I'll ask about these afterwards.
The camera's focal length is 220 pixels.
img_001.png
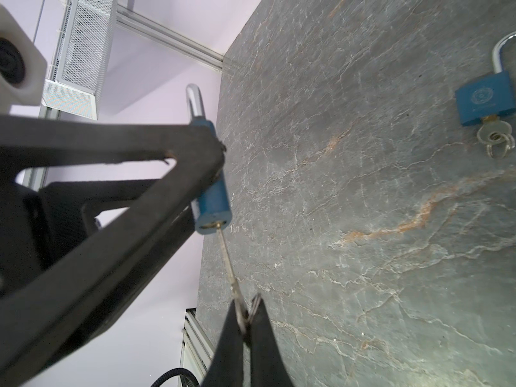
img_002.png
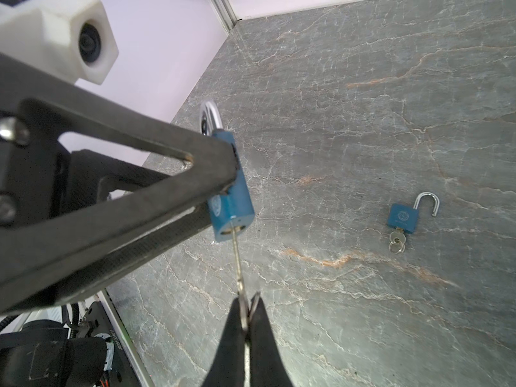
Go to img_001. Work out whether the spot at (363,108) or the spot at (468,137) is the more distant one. the spot at (363,108)
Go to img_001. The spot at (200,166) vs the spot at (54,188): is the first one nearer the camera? yes
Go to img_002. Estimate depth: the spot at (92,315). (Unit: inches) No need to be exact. 15 inches
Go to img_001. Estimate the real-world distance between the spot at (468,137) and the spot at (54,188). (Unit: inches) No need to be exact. 10 inches
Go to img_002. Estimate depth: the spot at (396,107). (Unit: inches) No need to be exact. 12 inches
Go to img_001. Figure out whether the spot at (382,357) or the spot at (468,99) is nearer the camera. the spot at (468,99)
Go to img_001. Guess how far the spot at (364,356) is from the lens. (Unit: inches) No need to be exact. 8 inches
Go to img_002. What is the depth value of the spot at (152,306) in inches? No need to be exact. 14 inches
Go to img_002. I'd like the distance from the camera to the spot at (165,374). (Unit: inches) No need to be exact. 12 inches
